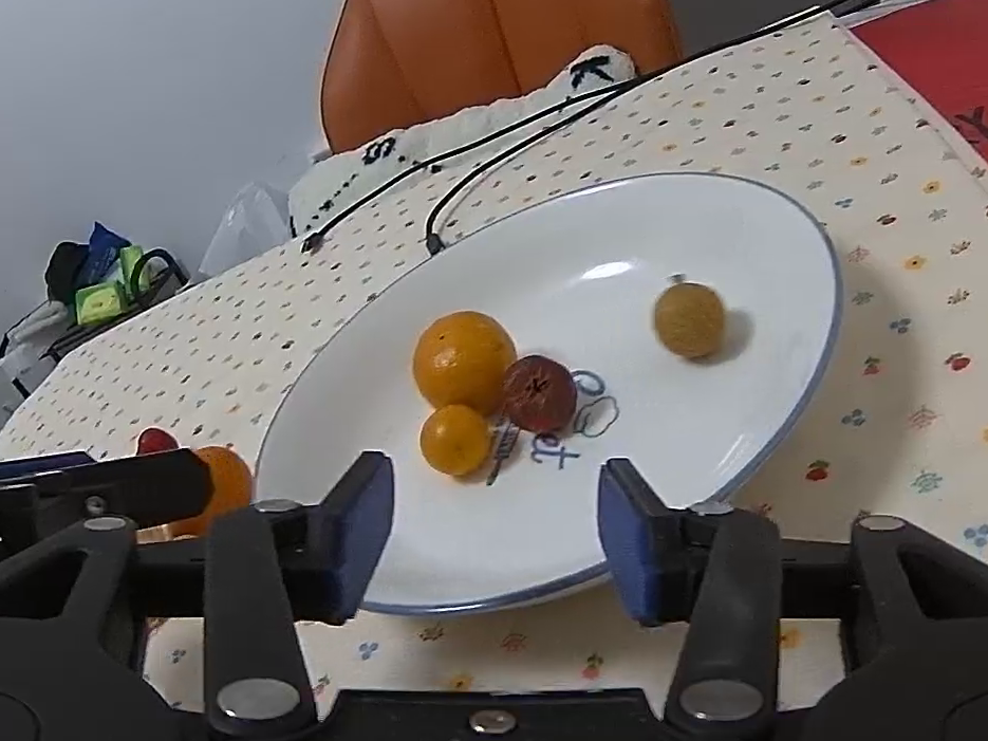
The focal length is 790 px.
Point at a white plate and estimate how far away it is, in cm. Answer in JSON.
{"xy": [572, 275], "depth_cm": 32.4}
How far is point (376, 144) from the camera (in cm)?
91.4
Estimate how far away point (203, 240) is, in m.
2.001
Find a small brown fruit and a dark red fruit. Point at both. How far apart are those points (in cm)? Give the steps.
Small brown fruit: pixel (689, 317), depth ≈ 24.6 cm
Dark red fruit: pixel (536, 385), depth ≈ 25.9 cm
Difference in the image plane ≈ 5.3 cm
Depth difference = 25.9 - 24.6 = 1.3 cm
Straight-line distance = √(difference in the image plane² + depth difference²) = √(5.3² + 1.3²) = 5.5 cm
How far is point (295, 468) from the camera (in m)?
0.271
